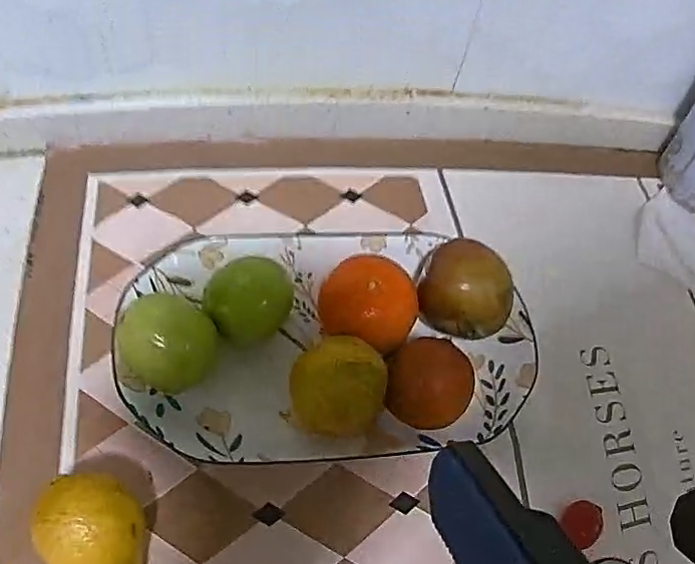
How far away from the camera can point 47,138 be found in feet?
1.467

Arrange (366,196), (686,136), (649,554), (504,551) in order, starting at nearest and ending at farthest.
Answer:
(504,551) → (649,554) → (366,196) → (686,136)

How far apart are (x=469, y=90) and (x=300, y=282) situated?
9.32 inches

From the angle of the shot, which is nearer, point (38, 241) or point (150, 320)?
point (150, 320)

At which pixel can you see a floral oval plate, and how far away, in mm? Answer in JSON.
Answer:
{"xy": [515, 384], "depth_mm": 394}

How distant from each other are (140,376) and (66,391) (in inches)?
2.68

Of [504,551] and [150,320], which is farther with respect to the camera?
[150,320]

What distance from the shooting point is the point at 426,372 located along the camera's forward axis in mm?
347

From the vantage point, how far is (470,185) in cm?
51.6

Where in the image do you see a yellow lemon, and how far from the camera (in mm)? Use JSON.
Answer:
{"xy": [89, 530], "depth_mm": 264}

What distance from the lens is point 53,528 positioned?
26.0cm

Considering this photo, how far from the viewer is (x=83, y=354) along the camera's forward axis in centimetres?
37.1

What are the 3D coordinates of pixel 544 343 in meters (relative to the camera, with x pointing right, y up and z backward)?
(0.149, -0.045, -0.443)

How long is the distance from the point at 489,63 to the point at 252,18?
204 mm

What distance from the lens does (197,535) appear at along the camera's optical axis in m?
0.325

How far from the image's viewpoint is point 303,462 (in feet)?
1.106

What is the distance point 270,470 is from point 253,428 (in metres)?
0.028

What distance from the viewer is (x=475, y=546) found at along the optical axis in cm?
10.1

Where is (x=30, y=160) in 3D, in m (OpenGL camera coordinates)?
(-0.257, 0.102, -0.449)

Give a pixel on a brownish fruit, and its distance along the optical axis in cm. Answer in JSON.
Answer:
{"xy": [466, 286], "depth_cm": 37.7}
